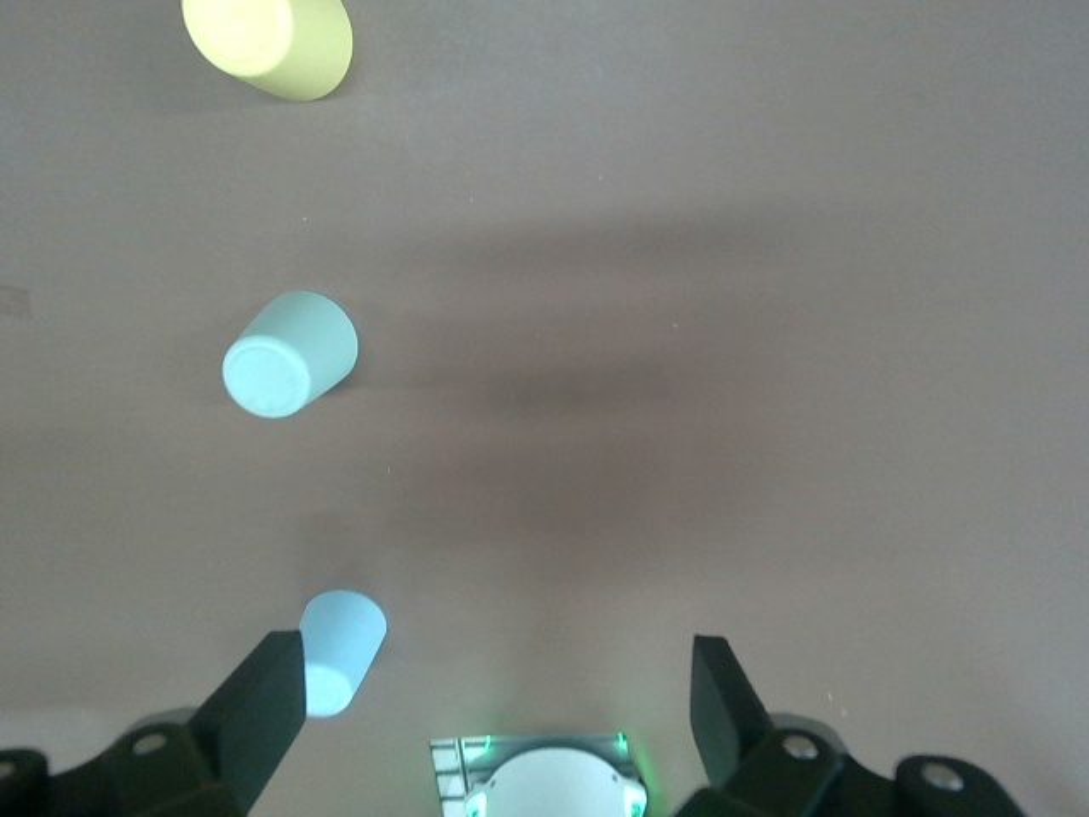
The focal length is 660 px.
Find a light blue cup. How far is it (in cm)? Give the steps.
Position in the image: (296, 349)
Edges: (253, 319), (324, 391)
Span in pixels = √((324 − 253)² + (391 − 319)²) = 101 px
Real span ≈ 6.4 cm
Distance = focal length × real span / span in pixels = 660 × 6.4 / 101 = 41.8 cm
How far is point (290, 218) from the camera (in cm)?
45.6
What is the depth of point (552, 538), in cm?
56.0
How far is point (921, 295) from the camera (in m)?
0.474
